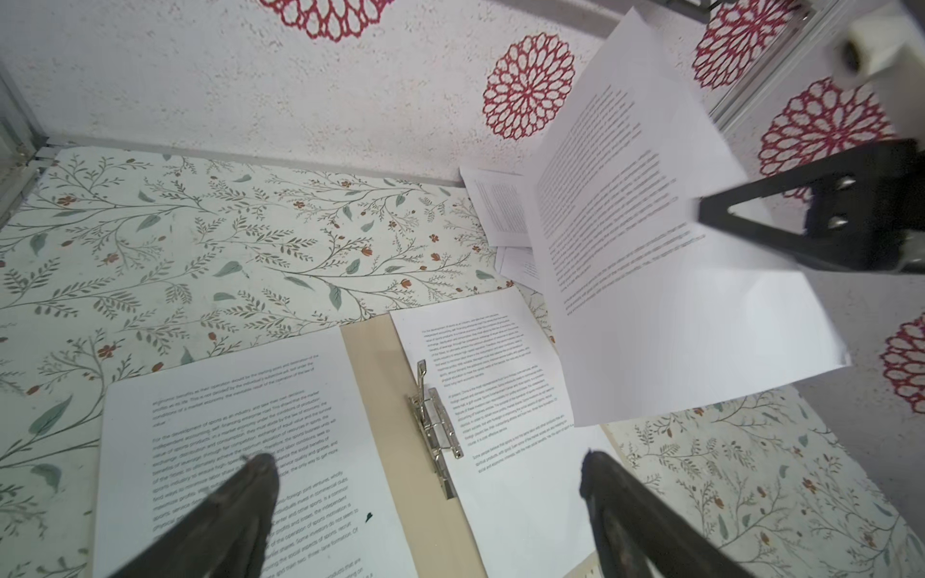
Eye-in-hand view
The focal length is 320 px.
**Question:** how far r the fingers from the tan folder
Answer in metres. Tell me briefly.
**Answer:** Close to 0.254 m.

